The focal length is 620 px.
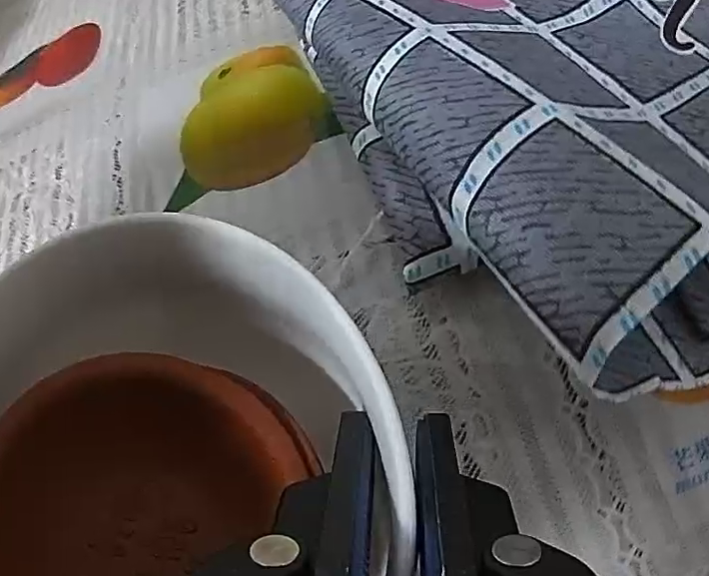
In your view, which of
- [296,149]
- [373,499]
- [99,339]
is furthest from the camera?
[296,149]

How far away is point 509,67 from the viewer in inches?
5.11

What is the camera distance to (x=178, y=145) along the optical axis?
21.9cm

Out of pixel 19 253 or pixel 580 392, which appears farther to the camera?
pixel 19 253

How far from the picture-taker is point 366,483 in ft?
0.305

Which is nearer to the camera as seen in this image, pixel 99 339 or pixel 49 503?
pixel 49 503

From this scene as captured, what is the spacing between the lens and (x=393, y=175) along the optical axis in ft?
0.519

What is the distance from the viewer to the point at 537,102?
0.381ft

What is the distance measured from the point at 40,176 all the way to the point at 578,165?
22.1 cm

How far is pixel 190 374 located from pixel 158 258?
2.8 centimetres

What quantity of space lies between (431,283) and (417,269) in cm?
1.8

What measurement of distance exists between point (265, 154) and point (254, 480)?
0.424 feet

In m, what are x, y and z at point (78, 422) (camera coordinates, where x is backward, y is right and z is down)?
(-0.113, -0.056, 0.027)

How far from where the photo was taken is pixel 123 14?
290mm

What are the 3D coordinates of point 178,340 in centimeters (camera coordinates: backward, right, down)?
(-13.4, -3.9, 1.2)

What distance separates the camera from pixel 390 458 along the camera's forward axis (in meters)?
0.094

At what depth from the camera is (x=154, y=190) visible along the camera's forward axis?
214 millimetres
